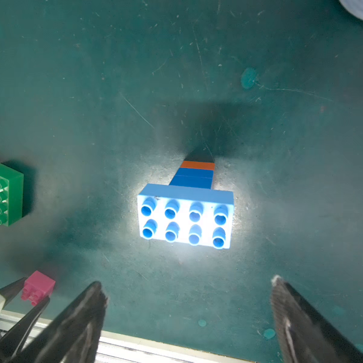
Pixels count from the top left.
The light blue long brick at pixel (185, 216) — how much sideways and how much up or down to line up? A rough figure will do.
right: 3 millimeters, then up: 9 millimeters
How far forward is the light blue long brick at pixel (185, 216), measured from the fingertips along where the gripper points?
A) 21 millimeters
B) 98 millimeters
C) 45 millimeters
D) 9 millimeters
C
